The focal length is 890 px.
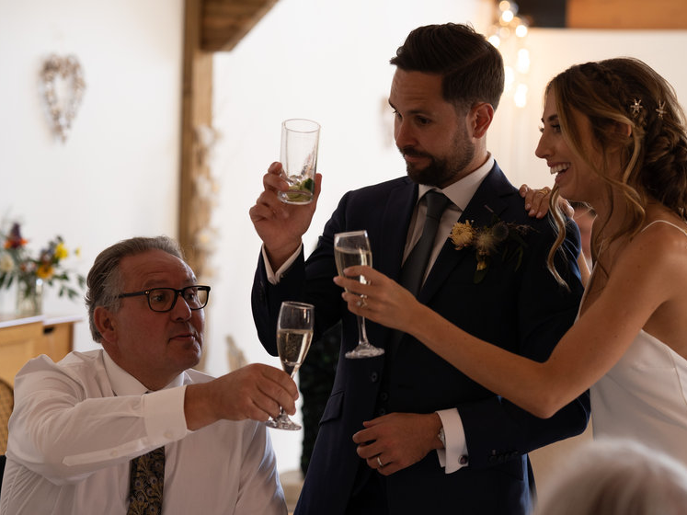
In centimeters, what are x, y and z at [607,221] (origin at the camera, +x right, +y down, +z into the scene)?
(55, -8, 185)

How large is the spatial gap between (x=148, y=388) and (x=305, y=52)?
4.85 meters

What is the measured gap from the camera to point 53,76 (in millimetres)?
4481

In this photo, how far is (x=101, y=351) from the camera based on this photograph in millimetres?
2098

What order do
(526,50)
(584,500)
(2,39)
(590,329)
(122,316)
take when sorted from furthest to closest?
(526,50), (2,39), (122,316), (590,329), (584,500)

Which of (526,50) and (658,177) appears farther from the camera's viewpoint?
(526,50)

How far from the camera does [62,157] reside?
460 cm

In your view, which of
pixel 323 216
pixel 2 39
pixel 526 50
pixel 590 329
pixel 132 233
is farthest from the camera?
pixel 526 50

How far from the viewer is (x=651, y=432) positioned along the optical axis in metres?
1.79

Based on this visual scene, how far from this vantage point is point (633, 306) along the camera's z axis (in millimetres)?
1655

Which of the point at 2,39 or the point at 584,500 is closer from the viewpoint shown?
the point at 584,500

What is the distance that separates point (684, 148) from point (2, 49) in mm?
3362

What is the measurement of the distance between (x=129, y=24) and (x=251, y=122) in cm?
117

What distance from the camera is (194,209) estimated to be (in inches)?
221

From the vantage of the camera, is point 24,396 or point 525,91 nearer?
point 24,396

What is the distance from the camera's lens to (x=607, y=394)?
6.12 feet

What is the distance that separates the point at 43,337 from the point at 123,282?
224cm

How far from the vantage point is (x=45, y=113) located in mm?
4457

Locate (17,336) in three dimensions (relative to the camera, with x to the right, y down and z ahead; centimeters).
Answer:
(-141, 34, 385)

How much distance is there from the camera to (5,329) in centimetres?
376

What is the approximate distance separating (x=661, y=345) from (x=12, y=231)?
3.23 m

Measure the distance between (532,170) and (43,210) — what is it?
19.6 feet

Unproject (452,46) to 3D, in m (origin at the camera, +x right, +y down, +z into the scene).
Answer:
(0.24, -0.46, 1.95)
